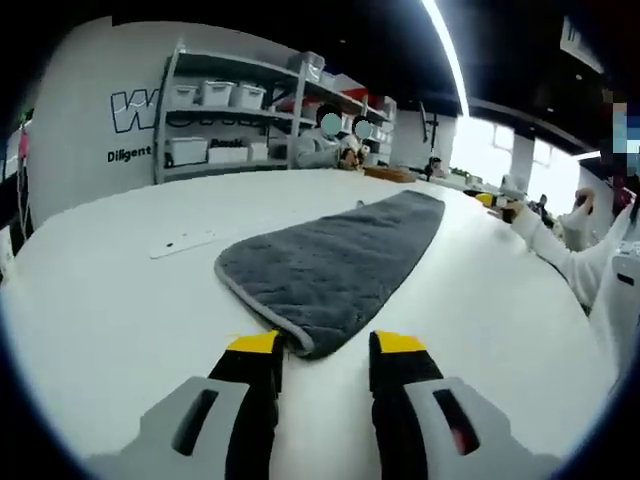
Prompt: I want to know how far the surface at (214, 126) is from the camera. Tell me briefly.
Response: Its depth is about 2.02 m.

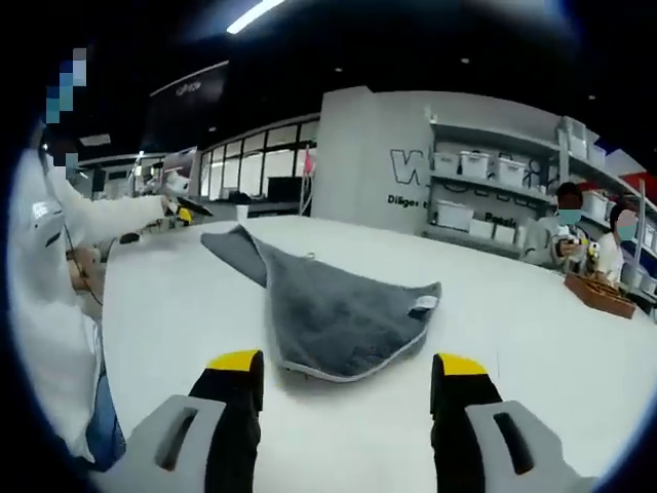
Prompt: I want to know how far the surface at (448, 185) is from the camera. Tell me briefly.
Response: Its depth is about 2.34 m.

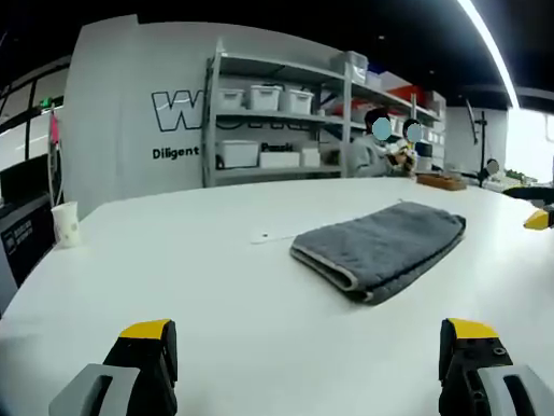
Prompt: I want to know how far the surface at (370, 122) is from the camera. Tell me briefly.
Response: Its depth is about 1.73 m.

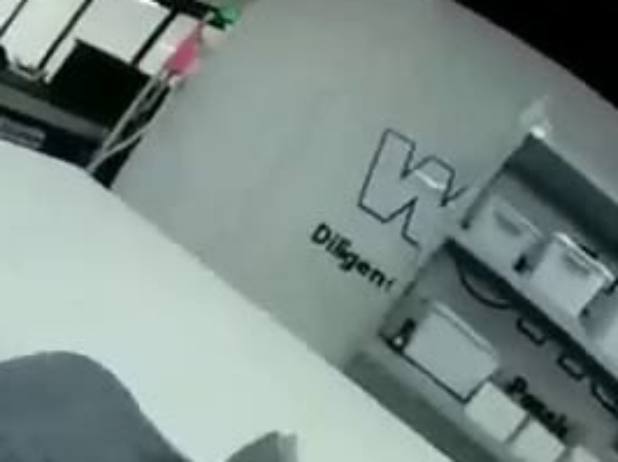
Prompt: I want to know how far the surface at (530, 275) is from the camera. Tell me briefly.
Response: Its depth is about 1.79 m.

